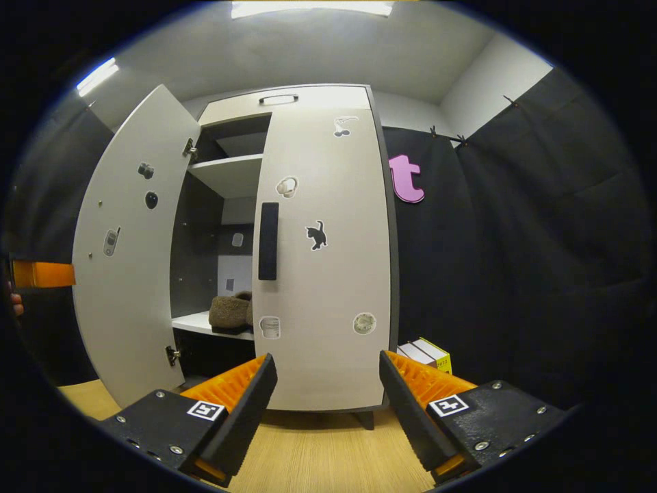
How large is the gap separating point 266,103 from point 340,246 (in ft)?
1.654

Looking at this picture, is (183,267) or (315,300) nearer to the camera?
(315,300)

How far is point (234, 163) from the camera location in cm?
47.3

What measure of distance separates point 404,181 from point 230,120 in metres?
0.752

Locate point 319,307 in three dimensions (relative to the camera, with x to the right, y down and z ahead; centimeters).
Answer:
(-1.6, 11.8, 36.1)

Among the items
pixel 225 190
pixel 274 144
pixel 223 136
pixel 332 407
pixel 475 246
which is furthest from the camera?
pixel 475 246

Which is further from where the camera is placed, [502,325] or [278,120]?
[502,325]

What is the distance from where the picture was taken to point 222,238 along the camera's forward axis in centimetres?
72.0

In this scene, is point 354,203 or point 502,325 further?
point 502,325

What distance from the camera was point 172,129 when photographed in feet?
1.110

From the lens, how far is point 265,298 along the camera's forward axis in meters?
0.361

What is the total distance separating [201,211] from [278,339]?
0.482 meters

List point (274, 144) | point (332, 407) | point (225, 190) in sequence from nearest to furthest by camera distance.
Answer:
1. point (332, 407)
2. point (274, 144)
3. point (225, 190)

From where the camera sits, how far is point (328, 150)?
16.46 inches

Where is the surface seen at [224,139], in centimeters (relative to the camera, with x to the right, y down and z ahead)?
(-32.9, -39.1, 56.1)

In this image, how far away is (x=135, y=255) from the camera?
29.7 centimetres

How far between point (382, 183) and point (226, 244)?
0.580m

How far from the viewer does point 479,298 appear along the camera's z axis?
2.499 ft

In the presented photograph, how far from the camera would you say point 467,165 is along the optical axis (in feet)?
2.941

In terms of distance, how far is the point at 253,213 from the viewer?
2.415ft

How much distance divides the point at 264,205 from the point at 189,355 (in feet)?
1.700

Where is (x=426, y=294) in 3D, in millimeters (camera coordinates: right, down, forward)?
(397, 218, 798)

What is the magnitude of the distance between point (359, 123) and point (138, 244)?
0.564 meters
